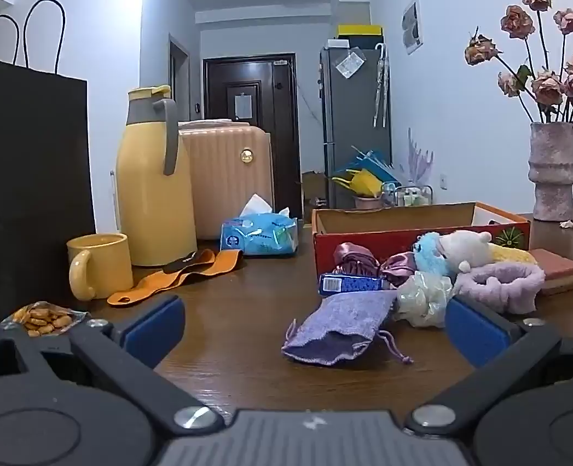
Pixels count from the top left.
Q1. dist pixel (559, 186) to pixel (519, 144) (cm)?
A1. Roughly 59.8 cm.

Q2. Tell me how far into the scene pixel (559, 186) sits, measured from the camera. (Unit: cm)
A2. Close to 79.3 cm.

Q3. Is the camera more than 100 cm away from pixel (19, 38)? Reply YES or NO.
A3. YES

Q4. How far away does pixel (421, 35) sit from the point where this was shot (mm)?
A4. It's about 2218 mm away.

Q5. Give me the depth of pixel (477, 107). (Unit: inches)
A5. Depth: 64.0 in.

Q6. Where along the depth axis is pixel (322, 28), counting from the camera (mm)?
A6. It's roughly 4592 mm from the lens.

